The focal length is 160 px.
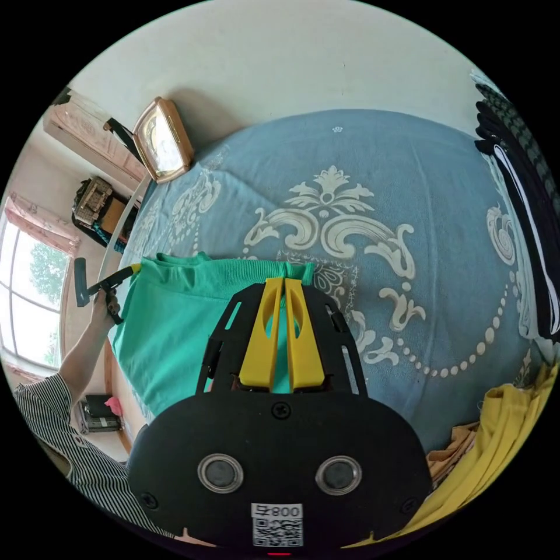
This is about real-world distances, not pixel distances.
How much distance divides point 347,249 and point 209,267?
0.211m

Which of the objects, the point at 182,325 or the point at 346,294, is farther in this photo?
the point at 182,325

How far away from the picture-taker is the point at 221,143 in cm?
45.2

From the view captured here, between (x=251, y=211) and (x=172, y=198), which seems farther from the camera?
(x=172, y=198)

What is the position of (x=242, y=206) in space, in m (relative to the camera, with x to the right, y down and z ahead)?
(-0.079, -0.154, 0.296)

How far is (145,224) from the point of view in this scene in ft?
1.890

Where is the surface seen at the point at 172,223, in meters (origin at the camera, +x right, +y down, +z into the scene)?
(-0.344, -0.189, 0.425)

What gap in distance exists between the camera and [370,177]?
0.202 m

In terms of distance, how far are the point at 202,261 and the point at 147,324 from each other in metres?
0.250

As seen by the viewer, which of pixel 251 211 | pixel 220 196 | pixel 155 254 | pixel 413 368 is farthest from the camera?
pixel 155 254

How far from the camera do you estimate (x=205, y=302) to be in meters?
0.256

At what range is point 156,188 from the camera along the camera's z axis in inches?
25.91

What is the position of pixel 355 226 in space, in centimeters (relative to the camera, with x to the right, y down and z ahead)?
(9.7, -7.8, 19.9)

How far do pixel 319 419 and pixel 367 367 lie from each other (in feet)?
0.482

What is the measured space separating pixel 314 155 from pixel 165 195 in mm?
664

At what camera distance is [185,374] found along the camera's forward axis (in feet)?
0.757

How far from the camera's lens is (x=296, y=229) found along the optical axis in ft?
0.767

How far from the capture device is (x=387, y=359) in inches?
5.81

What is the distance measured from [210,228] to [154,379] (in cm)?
34.9

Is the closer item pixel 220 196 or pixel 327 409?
pixel 327 409

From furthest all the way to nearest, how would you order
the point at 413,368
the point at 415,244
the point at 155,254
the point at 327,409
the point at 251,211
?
the point at 155,254, the point at 251,211, the point at 415,244, the point at 413,368, the point at 327,409

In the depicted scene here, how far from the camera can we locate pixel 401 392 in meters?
0.128

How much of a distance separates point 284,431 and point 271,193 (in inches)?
12.39
